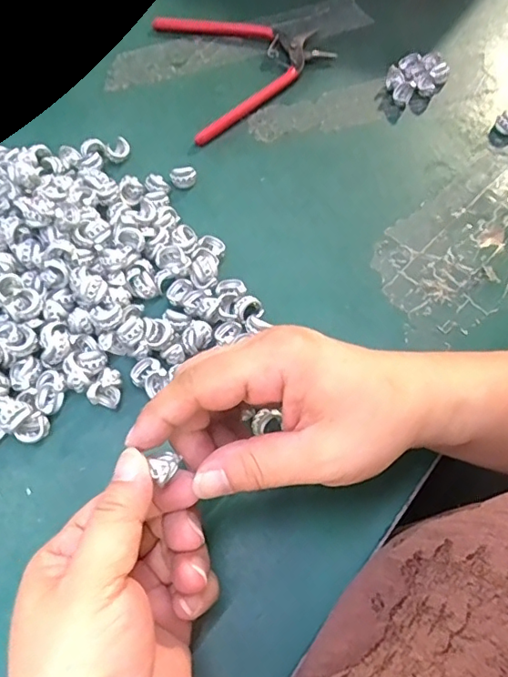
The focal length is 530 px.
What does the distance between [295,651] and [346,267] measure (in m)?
0.217

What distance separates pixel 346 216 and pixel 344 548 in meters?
0.211

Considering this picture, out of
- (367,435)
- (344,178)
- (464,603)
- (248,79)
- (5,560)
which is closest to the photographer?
(464,603)

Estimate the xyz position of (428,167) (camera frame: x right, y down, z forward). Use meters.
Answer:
(0.124, -0.122, 0.379)

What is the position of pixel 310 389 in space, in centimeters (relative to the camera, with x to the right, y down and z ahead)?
(2.2, 2.0, 20.5)

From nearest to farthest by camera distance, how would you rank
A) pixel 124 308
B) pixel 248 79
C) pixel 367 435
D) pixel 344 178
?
pixel 367 435, pixel 124 308, pixel 344 178, pixel 248 79

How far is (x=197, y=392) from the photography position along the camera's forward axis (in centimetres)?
20.9

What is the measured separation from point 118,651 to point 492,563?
0.126 meters

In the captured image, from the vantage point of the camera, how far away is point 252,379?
208 mm

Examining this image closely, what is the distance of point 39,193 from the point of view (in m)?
0.326

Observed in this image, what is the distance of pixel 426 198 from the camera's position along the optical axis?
1.204 ft

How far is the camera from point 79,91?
1.354 feet

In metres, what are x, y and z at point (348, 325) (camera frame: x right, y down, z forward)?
(0.057, -0.008, 0.325)

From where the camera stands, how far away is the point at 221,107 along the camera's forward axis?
40.3cm

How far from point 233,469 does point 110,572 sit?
5.8cm

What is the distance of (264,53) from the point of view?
0.428m

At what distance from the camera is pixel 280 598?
0.256 meters

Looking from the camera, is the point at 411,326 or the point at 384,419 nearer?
the point at 384,419

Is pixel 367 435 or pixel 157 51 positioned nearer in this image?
pixel 367 435

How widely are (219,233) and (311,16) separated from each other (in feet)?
0.767

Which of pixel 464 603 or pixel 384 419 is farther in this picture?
pixel 384 419

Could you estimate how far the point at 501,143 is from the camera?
0.389m

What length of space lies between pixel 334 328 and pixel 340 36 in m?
0.265
